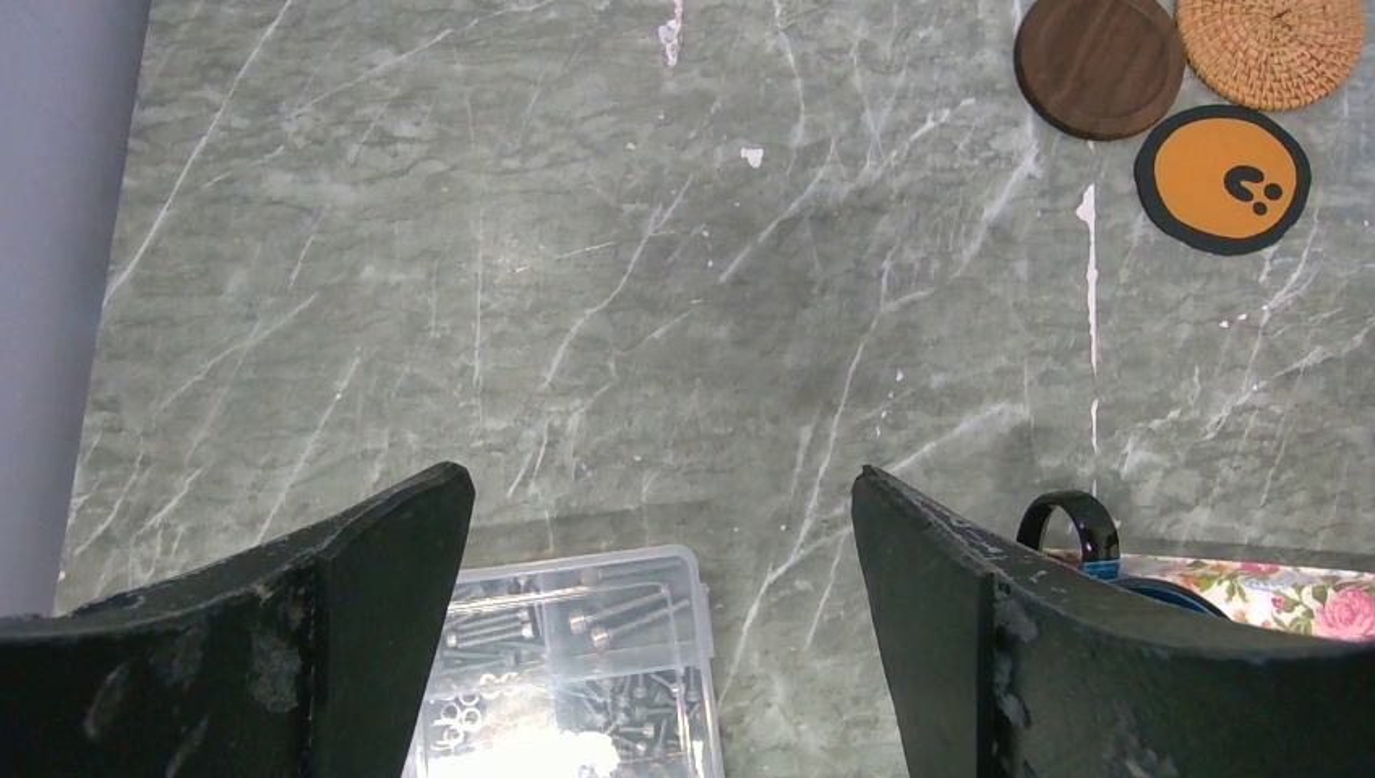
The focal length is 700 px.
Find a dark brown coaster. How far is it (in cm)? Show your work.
Pixel: (1100, 47)
Edge pixels: (1015, 69), (1182, 69)
Apparent size = 1182 − 1015 = 167 px
Physical size ≈ 9.0 cm
Distance = focal length × physical size ÷ apparent size = 700 × 9.0 ÷ 167 = 37.7 cm
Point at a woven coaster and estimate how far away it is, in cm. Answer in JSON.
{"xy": [1272, 49], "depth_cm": 37.2}
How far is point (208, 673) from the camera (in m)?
0.07
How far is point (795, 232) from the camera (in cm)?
36.0
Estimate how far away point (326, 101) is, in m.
0.36
